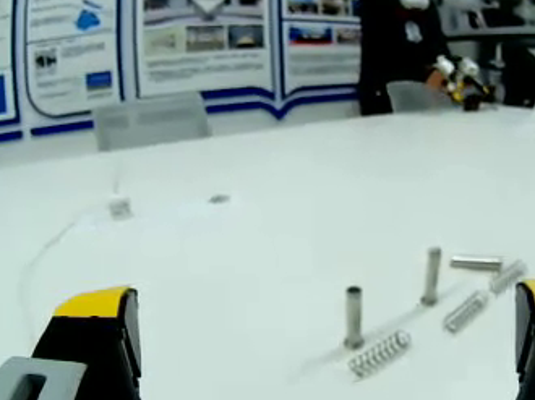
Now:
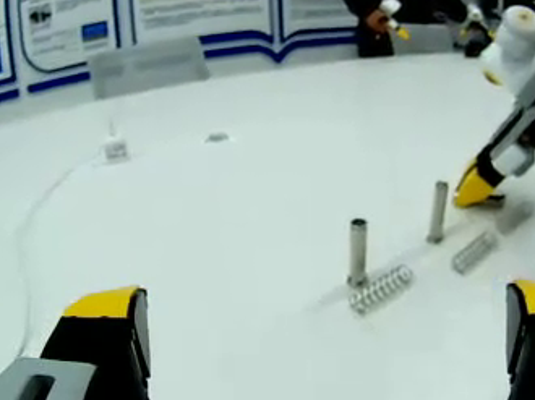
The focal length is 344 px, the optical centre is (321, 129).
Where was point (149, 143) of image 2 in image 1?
[152, 201]
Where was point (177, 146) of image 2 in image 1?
[179, 206]
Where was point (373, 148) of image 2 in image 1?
[371, 212]
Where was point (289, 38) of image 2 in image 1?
[290, 94]
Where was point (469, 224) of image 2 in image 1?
[461, 285]
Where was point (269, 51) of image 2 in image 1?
[271, 107]
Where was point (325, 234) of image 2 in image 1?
[322, 298]
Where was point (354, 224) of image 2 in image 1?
[349, 291]
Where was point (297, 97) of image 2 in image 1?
[297, 159]
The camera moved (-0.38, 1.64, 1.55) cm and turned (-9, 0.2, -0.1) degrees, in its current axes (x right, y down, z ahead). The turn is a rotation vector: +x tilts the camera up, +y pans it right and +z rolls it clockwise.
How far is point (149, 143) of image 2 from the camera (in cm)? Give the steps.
Match in image 1: (152, 201)
Lens distortion: too large to triangulate
Depth by eye ≈ 54.4 cm
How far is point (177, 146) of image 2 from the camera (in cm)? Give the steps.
Match in image 1: (179, 206)
Lens distortion: too large to triangulate
Depth by eye ≈ 52.7 cm
